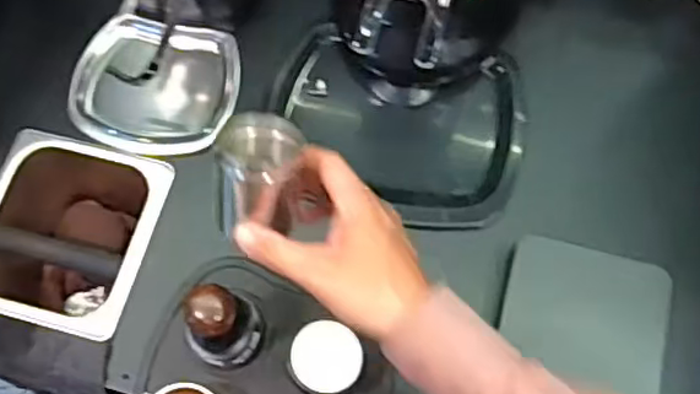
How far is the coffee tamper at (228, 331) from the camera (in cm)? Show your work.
Edge pixels: (220, 285), (221, 368)
True size ~ 6.5 cm
Size in the image = sqrt((221 - 220)**2 + (368 - 285)**2) = 83 px
Focal length ~ 740 px
Depth = focal length * true size / size in the image = 740 * 6.5 / 83 = 58.0 cm
